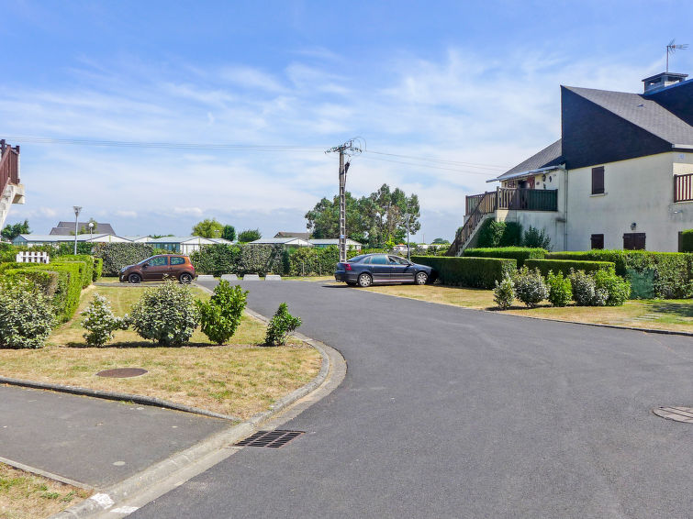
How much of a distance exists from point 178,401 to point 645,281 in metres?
17.6

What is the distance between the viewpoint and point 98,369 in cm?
802

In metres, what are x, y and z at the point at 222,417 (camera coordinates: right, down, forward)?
(-1.35, 1.73, 6.08)

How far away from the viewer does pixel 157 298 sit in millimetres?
10078

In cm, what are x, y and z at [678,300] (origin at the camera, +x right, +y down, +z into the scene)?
(1129, 139, 1892)

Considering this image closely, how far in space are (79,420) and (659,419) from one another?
6.14m

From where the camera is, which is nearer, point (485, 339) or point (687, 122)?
point (485, 339)

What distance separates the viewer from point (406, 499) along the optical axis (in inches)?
161

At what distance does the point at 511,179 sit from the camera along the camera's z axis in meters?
36.9

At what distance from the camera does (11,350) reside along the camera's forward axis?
30.9 feet

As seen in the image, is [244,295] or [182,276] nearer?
[244,295]

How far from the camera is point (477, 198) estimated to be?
32719 mm

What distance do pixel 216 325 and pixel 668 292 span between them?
53.7 ft

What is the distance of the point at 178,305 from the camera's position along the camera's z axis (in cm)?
1008

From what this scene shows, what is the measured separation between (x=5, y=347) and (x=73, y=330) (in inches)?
101

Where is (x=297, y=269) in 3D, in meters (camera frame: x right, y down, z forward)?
(-3.39, 0.67, 38.81)

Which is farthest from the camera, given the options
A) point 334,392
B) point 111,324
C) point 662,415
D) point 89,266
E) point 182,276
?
point 182,276

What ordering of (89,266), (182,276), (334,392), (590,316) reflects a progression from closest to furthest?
(334,392)
(590,316)
(89,266)
(182,276)

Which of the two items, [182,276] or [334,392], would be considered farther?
[182,276]

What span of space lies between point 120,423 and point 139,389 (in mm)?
1304

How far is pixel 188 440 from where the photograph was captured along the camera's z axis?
208 inches

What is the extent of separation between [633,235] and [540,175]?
8.58 meters

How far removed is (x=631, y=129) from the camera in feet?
89.2
